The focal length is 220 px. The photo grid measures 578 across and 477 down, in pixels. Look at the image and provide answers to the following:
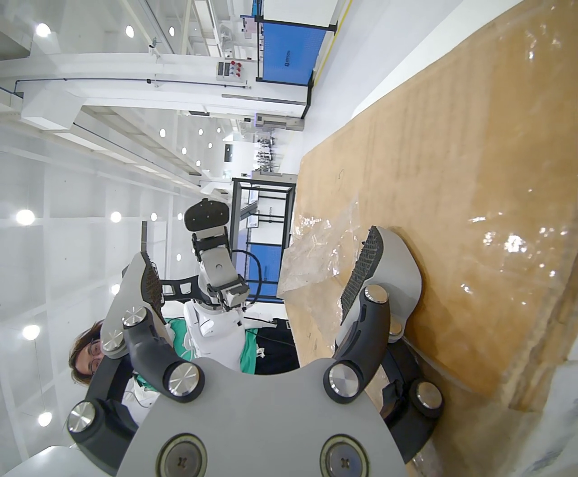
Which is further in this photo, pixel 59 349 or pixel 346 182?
pixel 59 349

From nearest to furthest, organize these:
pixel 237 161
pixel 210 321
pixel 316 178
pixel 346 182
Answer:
pixel 346 182
pixel 316 178
pixel 210 321
pixel 237 161

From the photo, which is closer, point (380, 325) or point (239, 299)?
point (380, 325)

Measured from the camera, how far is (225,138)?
220.48 inches

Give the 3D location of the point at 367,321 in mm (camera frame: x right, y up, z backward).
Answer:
(28, -27, -67)

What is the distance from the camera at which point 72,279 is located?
3.235 metres

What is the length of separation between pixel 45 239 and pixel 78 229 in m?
0.489

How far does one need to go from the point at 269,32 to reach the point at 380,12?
1674 millimetres

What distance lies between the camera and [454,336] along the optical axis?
0.243 ft

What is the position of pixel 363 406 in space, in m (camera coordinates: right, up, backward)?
(0.022, -0.045, -0.055)

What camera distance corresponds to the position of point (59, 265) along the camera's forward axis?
10.021ft

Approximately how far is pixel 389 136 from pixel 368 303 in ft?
0.304

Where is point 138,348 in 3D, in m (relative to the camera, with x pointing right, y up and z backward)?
(-0.042, -0.035, -0.065)

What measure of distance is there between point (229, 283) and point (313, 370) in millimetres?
246

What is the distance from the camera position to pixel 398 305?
0.262 feet

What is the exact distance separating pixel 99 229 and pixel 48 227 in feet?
2.613

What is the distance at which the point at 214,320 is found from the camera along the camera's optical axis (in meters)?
0.376

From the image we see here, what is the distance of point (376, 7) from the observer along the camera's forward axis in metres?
1.741

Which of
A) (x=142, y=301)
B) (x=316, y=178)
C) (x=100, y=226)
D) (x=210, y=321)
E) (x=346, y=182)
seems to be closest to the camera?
(x=142, y=301)

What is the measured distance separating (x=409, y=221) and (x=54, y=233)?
14.202ft

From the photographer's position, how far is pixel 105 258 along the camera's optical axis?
12.483ft

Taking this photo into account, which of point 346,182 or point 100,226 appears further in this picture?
point 100,226

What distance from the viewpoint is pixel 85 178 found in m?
3.365
